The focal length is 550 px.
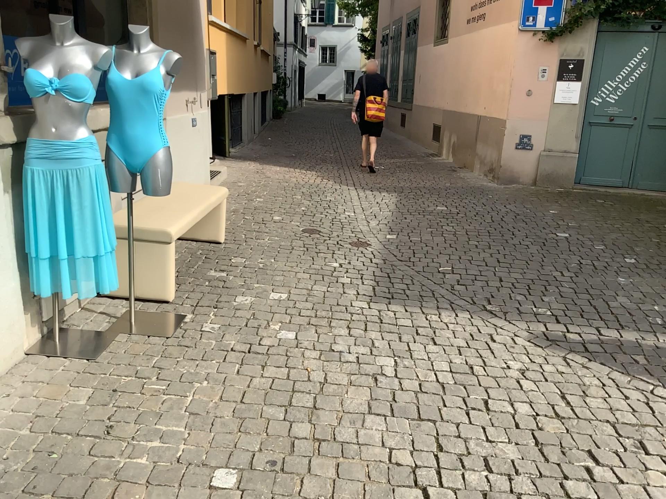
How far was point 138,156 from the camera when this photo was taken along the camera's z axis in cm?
278

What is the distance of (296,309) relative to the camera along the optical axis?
11.5ft

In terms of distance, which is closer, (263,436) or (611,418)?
(263,436)

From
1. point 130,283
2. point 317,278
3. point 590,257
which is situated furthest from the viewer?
point 590,257

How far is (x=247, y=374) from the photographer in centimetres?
268

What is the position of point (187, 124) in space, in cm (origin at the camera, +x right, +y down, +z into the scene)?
(-124, -110, 489)

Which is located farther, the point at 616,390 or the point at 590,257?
the point at 590,257

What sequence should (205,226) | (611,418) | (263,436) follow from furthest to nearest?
(205,226) → (611,418) → (263,436)

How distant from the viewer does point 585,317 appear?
3703mm

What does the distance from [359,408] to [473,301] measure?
168 cm

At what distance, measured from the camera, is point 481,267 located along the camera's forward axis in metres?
4.57

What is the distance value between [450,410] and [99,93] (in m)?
2.25

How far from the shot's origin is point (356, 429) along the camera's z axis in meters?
2.33

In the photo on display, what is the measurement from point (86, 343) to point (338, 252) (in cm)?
240

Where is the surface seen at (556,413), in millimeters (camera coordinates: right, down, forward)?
(1068, 762, 2582)

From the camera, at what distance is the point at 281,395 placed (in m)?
2.53

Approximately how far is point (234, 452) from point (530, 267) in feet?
10.8

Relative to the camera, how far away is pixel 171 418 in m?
2.29

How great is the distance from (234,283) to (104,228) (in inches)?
51.7

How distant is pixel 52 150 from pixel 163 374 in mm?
1141

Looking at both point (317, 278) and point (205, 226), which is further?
point (205, 226)

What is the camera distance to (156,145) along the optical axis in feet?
9.16

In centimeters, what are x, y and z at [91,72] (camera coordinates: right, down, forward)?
(-106, -80, 249)
